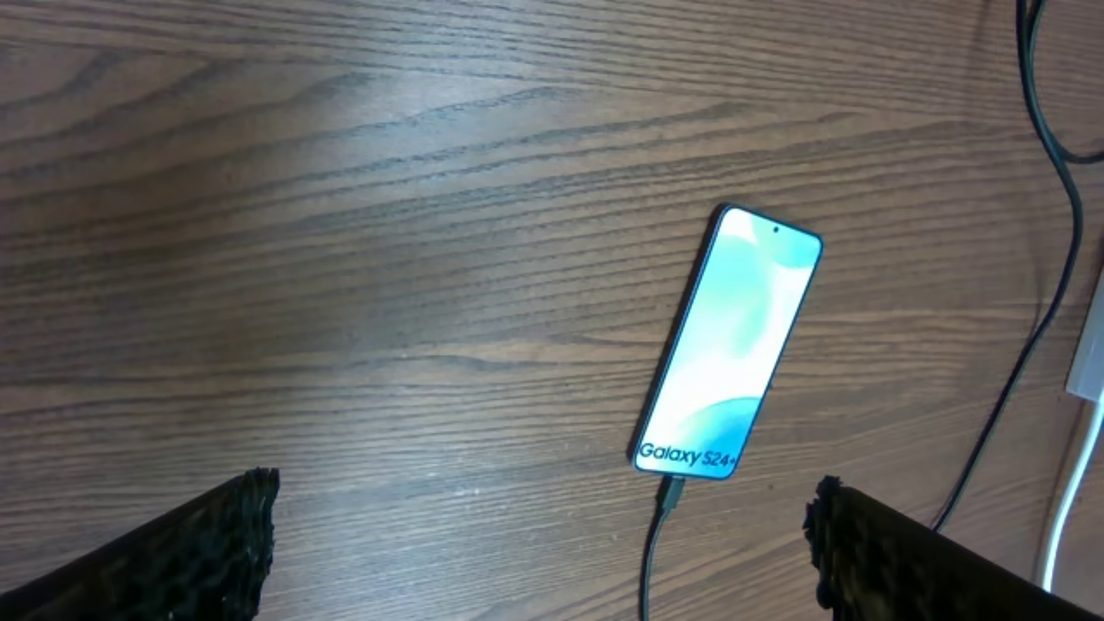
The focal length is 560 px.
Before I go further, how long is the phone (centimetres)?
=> roughly 15.6 cm
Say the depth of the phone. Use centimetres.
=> roughly 30.8 cm
